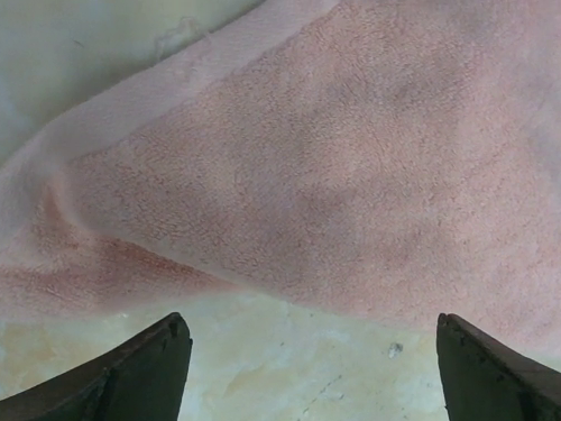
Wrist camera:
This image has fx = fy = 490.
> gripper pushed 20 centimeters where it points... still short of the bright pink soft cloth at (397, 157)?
No.
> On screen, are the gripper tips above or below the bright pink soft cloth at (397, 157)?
In the image, the gripper tips are below the bright pink soft cloth at (397, 157).
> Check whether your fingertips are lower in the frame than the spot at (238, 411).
No.
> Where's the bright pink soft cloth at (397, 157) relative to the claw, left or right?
Right, I think.
